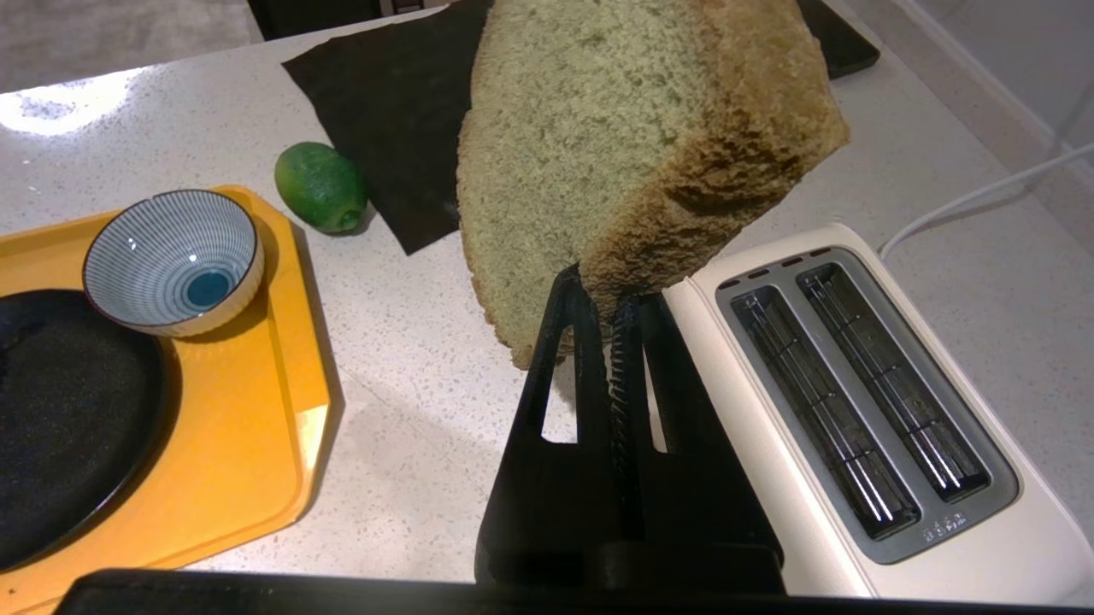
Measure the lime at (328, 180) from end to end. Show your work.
Actual span ~ 6.0 cm
Edge pixels: (300, 218), (345, 158)
Span in pixels = sqrt((345 - 300)**2 + (218 - 158)**2) = 75 px
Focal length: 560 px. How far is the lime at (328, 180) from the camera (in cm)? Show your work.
Distance from the camera = focal length * actual span / span in pixels = 560 * 6.0 / 75 = 44.8 cm
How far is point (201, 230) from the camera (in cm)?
42.8
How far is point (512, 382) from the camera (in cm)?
43.8
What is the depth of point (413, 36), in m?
0.580
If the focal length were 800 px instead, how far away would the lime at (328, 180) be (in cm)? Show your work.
Distance from the camera = focal length * actual span / span in pixels = 800 * 6.0 / 75 = 64.0 cm
